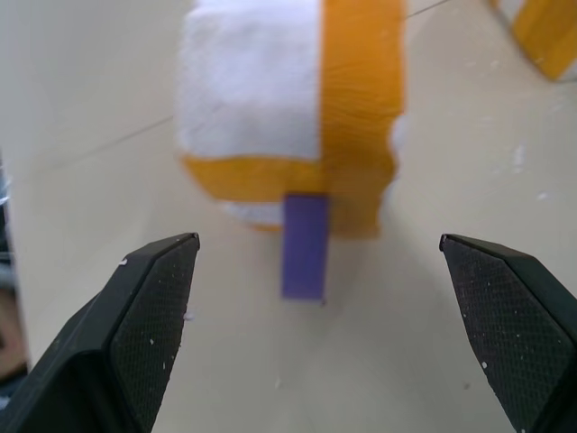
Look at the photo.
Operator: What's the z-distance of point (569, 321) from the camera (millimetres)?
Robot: 61
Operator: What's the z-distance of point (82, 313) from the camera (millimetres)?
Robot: 63
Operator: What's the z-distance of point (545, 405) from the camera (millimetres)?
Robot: 62
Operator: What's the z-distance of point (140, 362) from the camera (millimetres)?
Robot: 65
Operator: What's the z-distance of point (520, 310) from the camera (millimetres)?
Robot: 70
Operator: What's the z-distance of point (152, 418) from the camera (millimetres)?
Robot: 69
